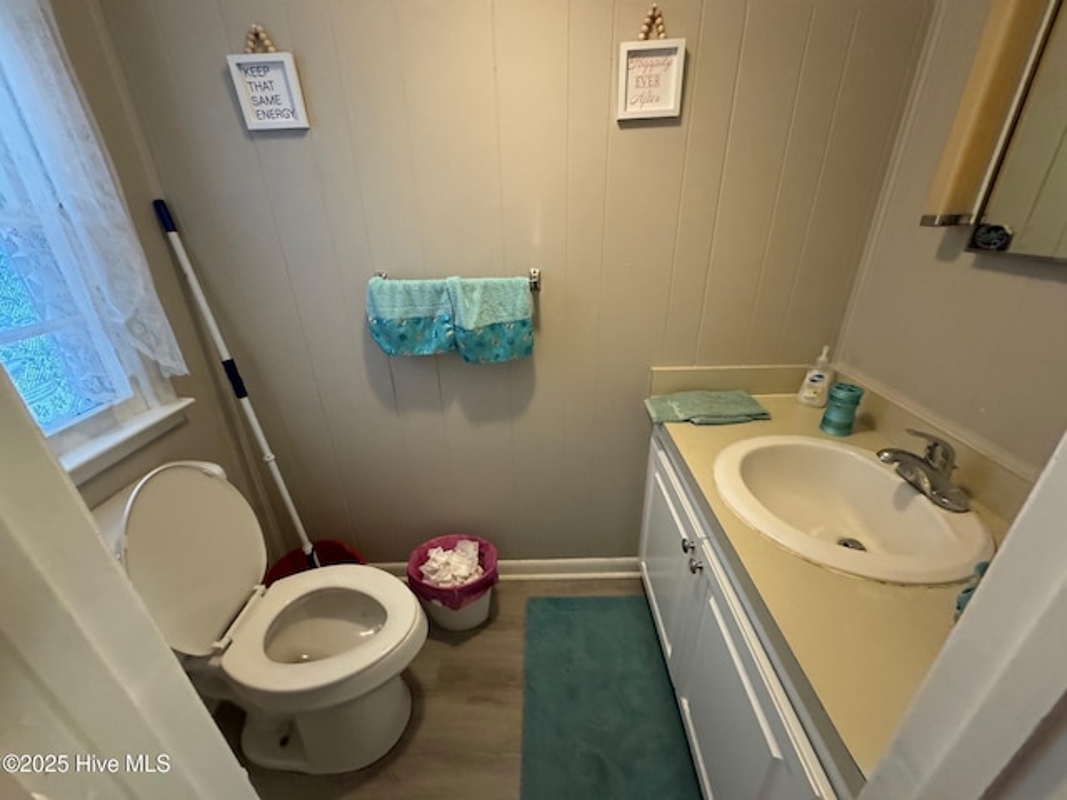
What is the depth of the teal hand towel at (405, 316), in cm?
129.1
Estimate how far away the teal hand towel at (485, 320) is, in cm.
128.4
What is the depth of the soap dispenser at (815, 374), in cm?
135.3
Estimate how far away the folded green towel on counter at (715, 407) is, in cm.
134.2
